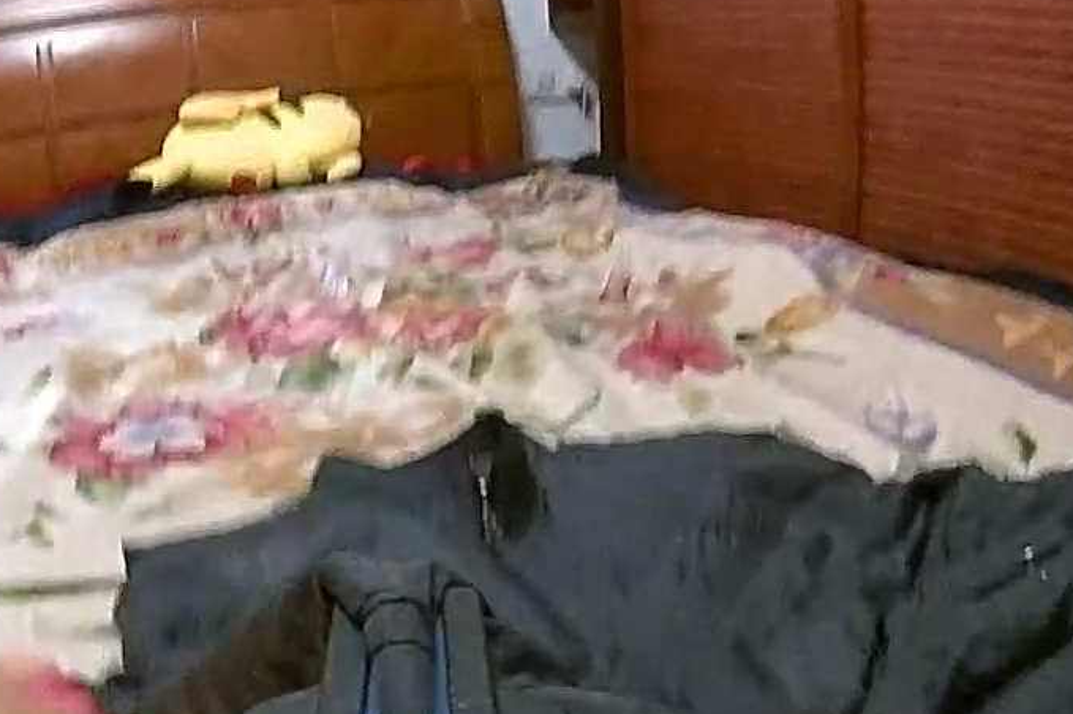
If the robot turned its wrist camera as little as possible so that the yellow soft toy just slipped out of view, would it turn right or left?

right

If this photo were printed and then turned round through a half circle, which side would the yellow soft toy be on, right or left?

right

